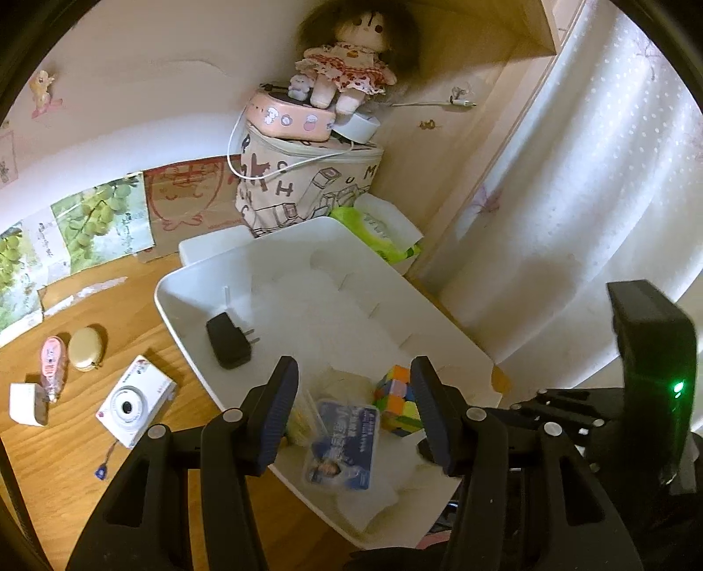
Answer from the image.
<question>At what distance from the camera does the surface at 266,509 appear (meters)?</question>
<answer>0.183 m</answer>
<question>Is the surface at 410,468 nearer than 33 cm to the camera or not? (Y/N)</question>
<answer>Y</answer>
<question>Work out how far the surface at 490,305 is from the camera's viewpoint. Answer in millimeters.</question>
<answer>396 mm</answer>
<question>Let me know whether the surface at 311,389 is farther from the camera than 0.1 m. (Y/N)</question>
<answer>Y</answer>
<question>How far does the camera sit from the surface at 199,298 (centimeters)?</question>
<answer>25.7 cm</answer>
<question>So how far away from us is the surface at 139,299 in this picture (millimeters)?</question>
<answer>262 mm</answer>
